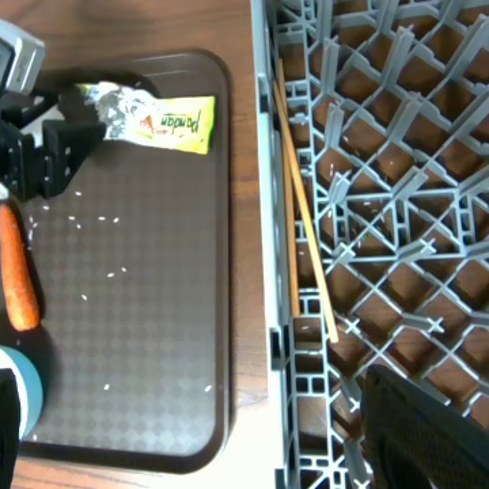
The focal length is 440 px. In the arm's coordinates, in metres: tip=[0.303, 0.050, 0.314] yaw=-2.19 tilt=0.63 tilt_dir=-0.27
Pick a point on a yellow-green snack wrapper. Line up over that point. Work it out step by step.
Yellow-green snack wrapper: pixel (159, 122)
Going straight down, the gripper lands at: (272, 341)
Error right in the image ≈ -0.115 m
Error up in the image ≈ 0.211 m
Image right, in the arm's axes = (cos(yaw), sin(yaw)) = (cos(-2.19), sin(-2.19)) = (-0.580, -0.814)
Image up, in the arm's axes = (-sin(yaw), cos(yaw)) = (0.814, -0.580)
Move = error right × image right + error up × image up = -0.115 × (-0.580, -0.814) + 0.211 × (0.814, -0.580) = (0.238, -0.029) m
New position = tip + move = (0.303, 0.050) + (0.238, -0.029) = (0.541, 0.021) m
Distance to move = √(0.238² + (-0.029)²) = 0.240 m
Lined up to begin with (within 0.02 m)? 0.240 ≥ 0.02, so no
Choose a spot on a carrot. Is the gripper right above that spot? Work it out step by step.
Carrot: pixel (23, 310)
Going straight down, the gripper lands at: (272, 341)
Error right in the image ≈ -0.251 m
Error up in the image ≈ 0.021 m
Image right, in the arm's axes = (cos(yaw), sin(yaw)) = (cos(-2.19), sin(-2.19)) = (-0.580, -0.814)
Image up, in the arm's axes = (-sin(yaw), cos(yaw)) = (0.814, -0.580)
Move = error right × image right + error up × image up = -0.251 × (-0.580, -0.814) + 0.021 × (0.814, -0.580) = (0.163, 0.192) m
New position = tip + move = (0.303, 0.050) + (0.163, 0.192) = (0.466, 0.242) m
Distance to move = √(0.163² + 0.192²) = 0.252 m
Lined up (within 0.02 m)? 0.252 ≥ 0.02, so no
